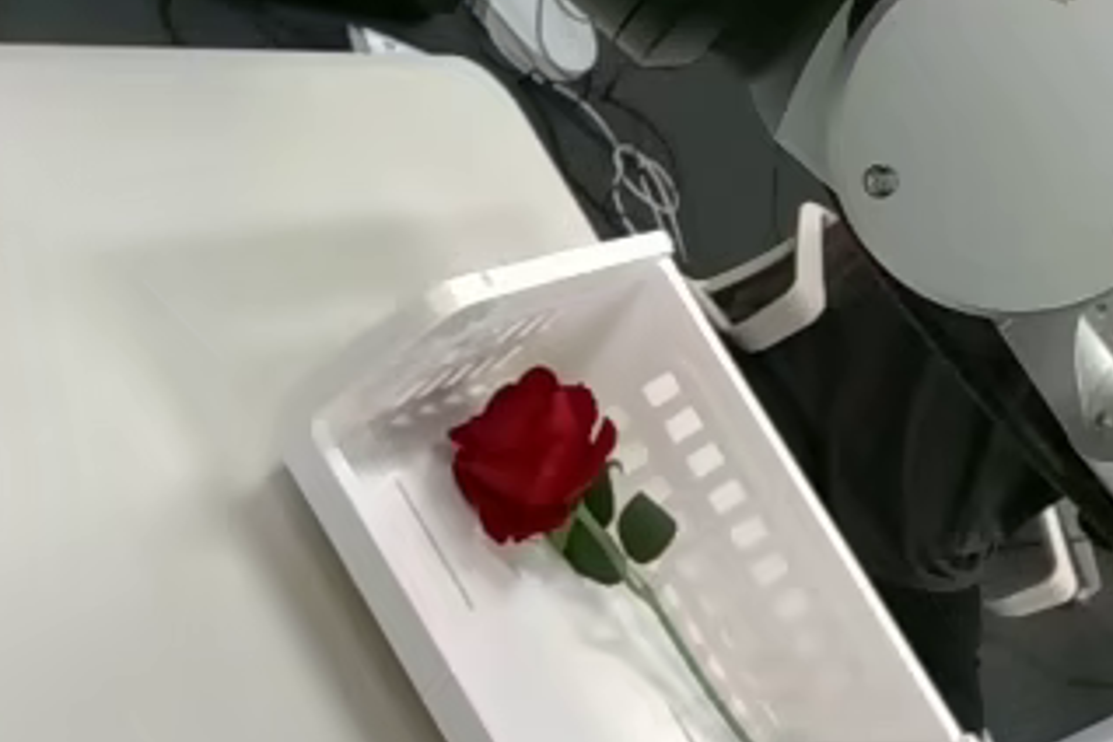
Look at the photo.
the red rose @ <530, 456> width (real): 8.3 cm
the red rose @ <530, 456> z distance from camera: 70.5 cm
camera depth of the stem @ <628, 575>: 76.5 cm
